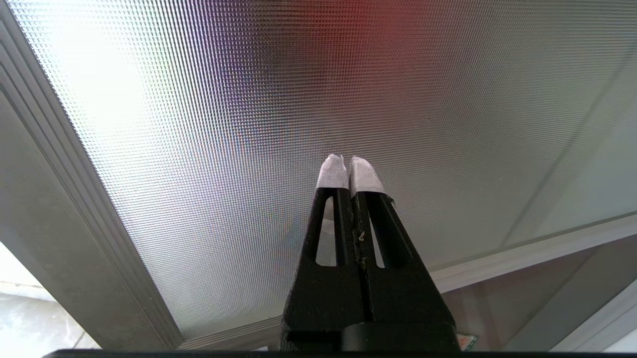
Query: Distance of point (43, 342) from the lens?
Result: about 1.081m
